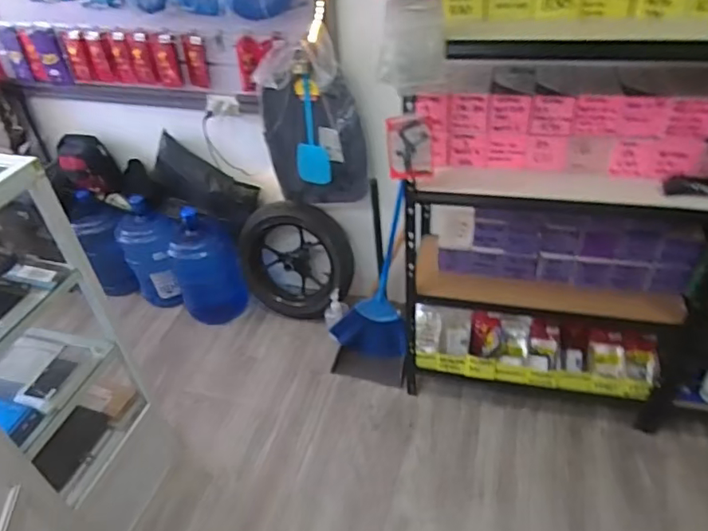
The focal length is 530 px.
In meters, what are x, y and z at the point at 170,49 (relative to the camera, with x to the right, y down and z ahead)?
(-0.586, -0.684, 1.753)

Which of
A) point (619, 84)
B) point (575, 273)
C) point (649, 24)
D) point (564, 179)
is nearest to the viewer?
point (649, 24)

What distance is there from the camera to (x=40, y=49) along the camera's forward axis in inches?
75.35

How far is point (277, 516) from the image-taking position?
1.53 m

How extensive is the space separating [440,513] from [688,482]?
0.72m

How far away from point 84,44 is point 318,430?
4.961 feet

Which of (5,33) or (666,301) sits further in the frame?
(5,33)

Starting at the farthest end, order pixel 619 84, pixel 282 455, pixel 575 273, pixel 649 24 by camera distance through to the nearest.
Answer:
pixel 282 455, pixel 575 273, pixel 619 84, pixel 649 24

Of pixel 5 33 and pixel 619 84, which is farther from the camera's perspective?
pixel 5 33

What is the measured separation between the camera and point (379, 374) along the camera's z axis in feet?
6.44

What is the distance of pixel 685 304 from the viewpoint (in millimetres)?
1425

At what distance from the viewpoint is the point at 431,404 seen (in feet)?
5.92

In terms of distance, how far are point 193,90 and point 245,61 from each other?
256mm

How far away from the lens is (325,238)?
6.491 ft

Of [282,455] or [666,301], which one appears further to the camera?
[282,455]

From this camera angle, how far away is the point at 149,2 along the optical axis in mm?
1605

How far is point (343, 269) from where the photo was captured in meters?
2.02

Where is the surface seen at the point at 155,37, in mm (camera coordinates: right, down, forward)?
(-627, -714, 1743)

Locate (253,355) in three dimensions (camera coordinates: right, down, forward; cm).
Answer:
(-39.1, 35.3, 205.1)

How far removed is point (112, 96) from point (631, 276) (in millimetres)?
1830

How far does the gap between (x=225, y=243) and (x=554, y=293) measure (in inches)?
48.14

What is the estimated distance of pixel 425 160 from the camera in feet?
4.10

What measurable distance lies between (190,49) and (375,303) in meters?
1.04
